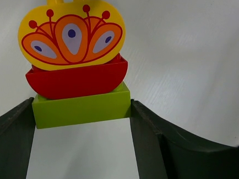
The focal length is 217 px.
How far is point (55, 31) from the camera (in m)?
0.121
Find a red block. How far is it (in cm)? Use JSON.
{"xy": [77, 80], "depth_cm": 13.4}
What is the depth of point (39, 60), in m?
0.127
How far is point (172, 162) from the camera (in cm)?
7.0
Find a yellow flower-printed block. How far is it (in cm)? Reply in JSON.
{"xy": [72, 37], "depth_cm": 12.3}
